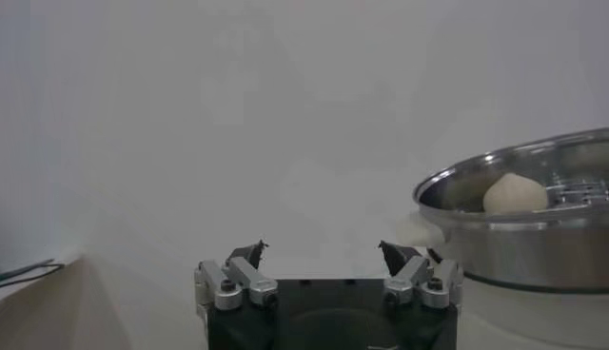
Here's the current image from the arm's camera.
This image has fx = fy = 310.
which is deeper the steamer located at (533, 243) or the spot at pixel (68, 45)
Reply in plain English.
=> The farther one is the spot at pixel (68, 45).
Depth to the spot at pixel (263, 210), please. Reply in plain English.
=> Somewhere near 67.0 cm.
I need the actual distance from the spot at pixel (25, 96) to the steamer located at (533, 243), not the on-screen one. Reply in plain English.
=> It's about 83.7 cm.
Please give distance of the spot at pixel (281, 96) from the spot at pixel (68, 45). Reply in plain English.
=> Roughly 41.6 cm in a straight line.
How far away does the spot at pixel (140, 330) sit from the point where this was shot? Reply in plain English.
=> Around 70.7 cm.
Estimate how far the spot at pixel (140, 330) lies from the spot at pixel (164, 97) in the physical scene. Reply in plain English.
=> Straight line: 52.4 cm.
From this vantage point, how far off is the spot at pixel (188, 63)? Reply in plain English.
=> Approximately 61.1 cm.
